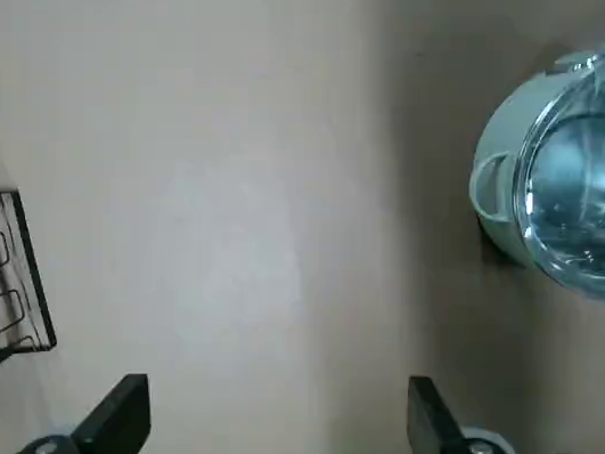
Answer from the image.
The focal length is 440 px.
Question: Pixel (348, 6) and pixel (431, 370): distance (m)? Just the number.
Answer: 0.485

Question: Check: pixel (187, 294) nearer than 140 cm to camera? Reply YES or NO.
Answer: YES

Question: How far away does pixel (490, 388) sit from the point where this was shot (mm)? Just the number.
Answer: 612

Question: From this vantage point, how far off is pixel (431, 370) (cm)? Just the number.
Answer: 61.1

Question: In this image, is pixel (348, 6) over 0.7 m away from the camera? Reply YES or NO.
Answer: NO

